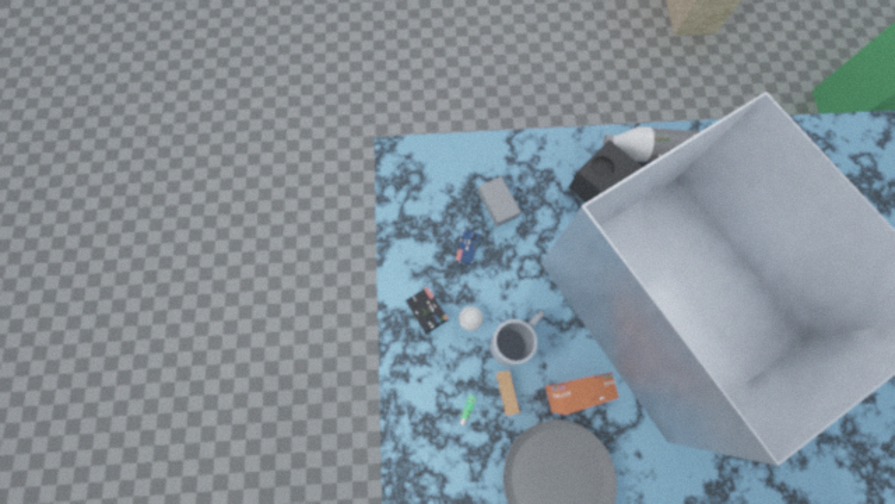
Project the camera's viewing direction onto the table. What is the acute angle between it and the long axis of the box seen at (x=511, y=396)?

around 13 deg

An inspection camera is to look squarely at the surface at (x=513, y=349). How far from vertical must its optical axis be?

around 1 deg

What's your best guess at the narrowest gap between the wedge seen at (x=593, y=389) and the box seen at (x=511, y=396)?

around 5.7 centimetres

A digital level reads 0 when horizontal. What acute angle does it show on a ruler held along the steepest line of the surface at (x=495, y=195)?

around 0 deg

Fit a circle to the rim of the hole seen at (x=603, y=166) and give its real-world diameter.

around 4.2 centimetres

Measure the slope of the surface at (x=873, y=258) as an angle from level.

around 90 deg

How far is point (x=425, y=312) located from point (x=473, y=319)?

around 8.7 centimetres

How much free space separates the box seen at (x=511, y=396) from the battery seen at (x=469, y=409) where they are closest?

around 4.2 centimetres

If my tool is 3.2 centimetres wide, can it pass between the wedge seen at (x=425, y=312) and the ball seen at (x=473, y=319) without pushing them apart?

nope

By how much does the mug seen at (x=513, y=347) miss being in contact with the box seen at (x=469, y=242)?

around 12.5 centimetres

